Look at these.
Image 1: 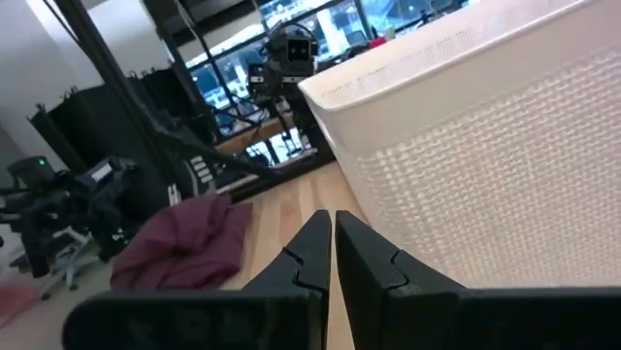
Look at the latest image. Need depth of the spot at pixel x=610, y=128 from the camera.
17.1 centimetres

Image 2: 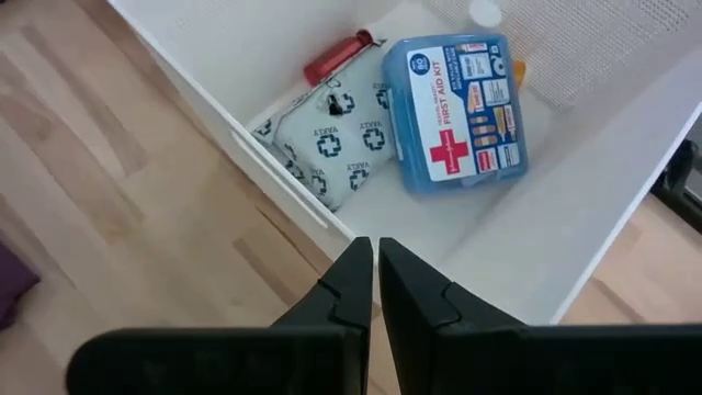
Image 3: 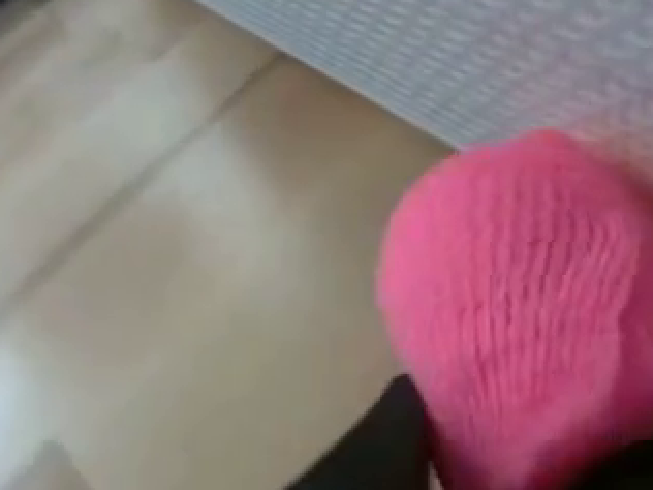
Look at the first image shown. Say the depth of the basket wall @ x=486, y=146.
17.1 centimetres

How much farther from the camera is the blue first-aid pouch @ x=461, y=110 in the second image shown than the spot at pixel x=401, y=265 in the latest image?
25.9 centimetres

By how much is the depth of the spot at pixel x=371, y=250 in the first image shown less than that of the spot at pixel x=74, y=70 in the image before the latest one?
34.1 centimetres

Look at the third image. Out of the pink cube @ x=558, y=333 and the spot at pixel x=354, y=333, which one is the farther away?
The spot at pixel x=354, y=333

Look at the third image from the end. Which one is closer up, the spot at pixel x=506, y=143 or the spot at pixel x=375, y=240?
The spot at pixel x=375, y=240

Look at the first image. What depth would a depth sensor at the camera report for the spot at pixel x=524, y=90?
16.1 centimetres

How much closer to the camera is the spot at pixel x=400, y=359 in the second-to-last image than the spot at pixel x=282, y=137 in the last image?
10.8 centimetres

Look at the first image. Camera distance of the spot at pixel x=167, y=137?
73.8 centimetres

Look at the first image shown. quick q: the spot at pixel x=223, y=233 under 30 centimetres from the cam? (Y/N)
N

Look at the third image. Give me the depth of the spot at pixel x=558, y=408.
7.3 centimetres

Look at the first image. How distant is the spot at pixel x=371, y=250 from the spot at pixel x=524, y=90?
14.3 centimetres

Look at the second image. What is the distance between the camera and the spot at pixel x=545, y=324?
15.9 centimetres

